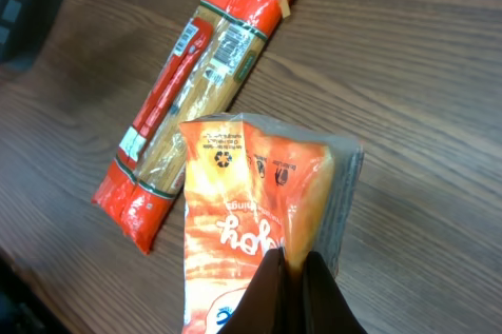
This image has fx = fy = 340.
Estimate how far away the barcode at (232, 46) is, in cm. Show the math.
True span ≈ 3.9 cm
Edge pixels: (223, 66), (242, 29)
Span in pixels = √((242 - 223)² + (66 - 29)²) = 42 px
Distance from the camera = focal length × true span / span in pixels = 340 × 3.9 / 42 = 31.6 cm
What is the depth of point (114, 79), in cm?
41.1
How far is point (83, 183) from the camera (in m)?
0.405
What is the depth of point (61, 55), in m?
0.456
